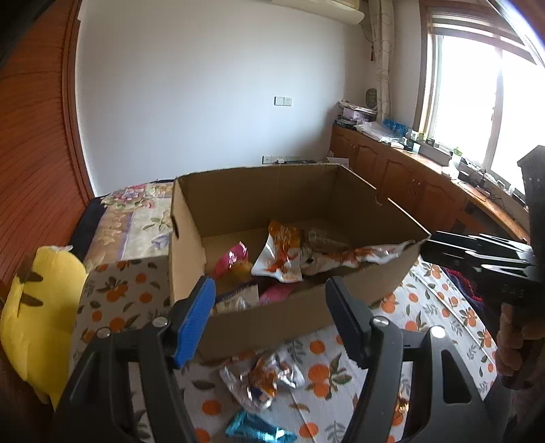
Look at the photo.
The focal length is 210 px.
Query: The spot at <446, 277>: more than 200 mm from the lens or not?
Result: yes
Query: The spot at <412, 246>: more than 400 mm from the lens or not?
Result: no
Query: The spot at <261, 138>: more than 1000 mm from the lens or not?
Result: yes
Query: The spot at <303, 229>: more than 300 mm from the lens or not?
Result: yes
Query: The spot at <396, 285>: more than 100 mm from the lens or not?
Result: yes
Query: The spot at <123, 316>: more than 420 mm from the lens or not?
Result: no
